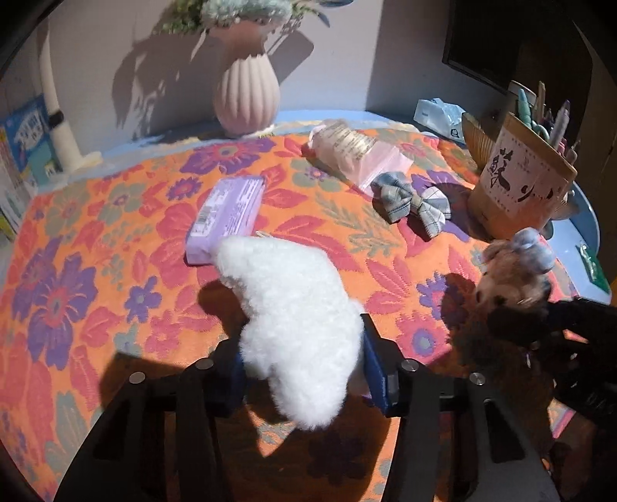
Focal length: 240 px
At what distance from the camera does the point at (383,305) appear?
144 mm

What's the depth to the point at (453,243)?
181 mm

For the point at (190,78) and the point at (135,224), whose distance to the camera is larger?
The point at (190,78)

